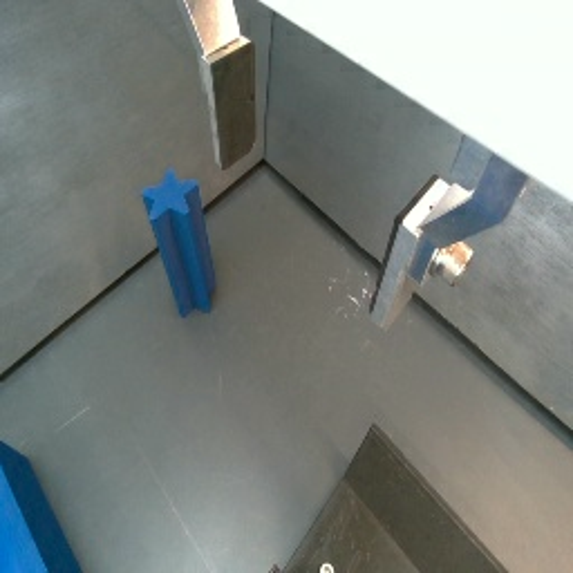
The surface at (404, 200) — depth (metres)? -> I'd estimate 0.336m.
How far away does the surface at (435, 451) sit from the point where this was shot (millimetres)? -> The surface at (435, 451) sits about 278mm away.
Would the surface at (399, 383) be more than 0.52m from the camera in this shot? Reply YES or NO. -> NO.
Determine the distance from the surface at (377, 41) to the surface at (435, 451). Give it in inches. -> It's about 10.4in.
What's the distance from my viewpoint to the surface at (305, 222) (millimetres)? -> 393mm or so.
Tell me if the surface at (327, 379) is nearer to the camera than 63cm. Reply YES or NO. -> YES.
